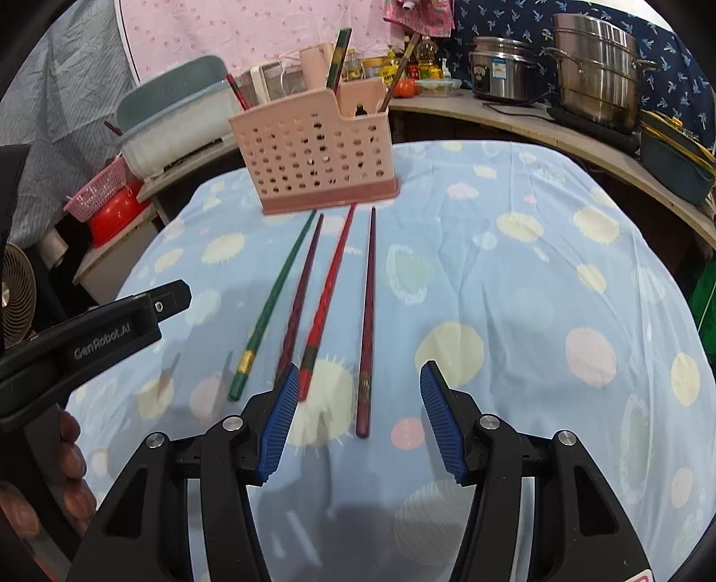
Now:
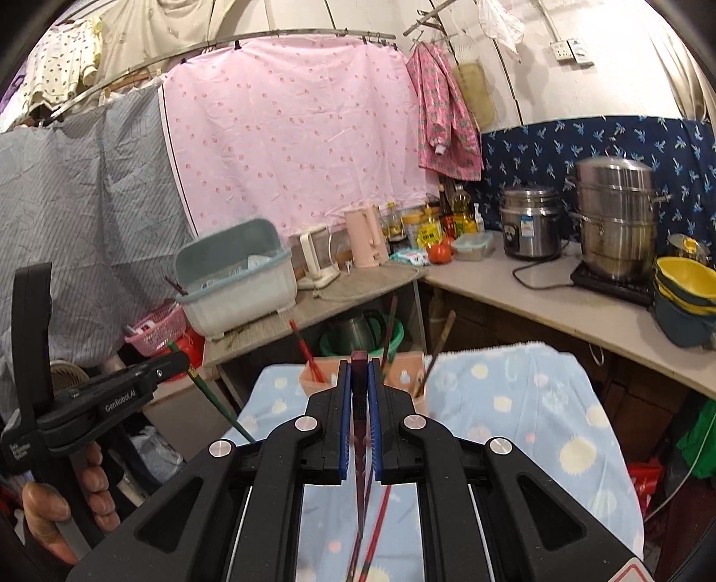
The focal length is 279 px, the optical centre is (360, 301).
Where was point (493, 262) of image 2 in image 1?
[460, 99]
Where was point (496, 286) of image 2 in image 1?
[465, 108]
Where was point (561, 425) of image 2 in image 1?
[565, 194]
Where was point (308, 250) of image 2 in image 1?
[259, 82]
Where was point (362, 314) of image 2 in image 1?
hidden
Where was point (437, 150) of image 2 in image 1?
[405, 5]
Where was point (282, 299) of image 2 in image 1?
[227, 125]
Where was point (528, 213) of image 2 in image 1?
[500, 56]
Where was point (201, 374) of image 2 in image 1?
[137, 223]
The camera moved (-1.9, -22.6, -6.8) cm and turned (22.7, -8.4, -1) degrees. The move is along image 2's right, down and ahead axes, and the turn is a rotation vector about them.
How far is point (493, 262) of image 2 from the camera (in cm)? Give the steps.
Same point in image 1: (460, 99)
Lens distortion: too large to triangulate
Depth by eye ≈ 95.6 cm
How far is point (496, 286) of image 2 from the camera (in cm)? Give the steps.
Same point in image 1: (465, 108)
Lens distortion: too large to triangulate
Depth by eye ≈ 78.4 cm
